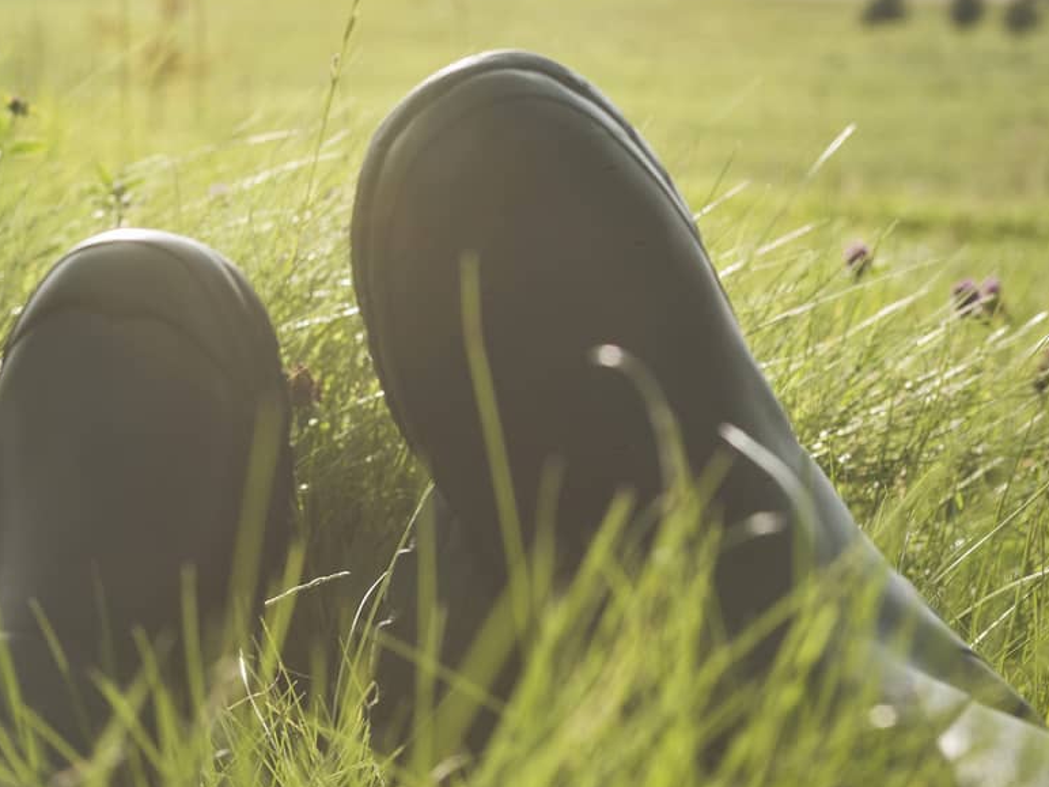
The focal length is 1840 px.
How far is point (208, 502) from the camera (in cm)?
52.5
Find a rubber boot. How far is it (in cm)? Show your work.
Position in the image: (545, 320)
Opposite edges: (390, 120), (1019, 712)
Span in pixels = sqrt((1019 - 390)**2 + (712 - 120)**2) = 864 px
Real span ~ 25.0 cm
Depth = focal length * real span / span in pixels = 1840 * 25.0 / 864 = 53.2 cm
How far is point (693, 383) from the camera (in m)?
0.507
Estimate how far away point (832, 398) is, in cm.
63.9
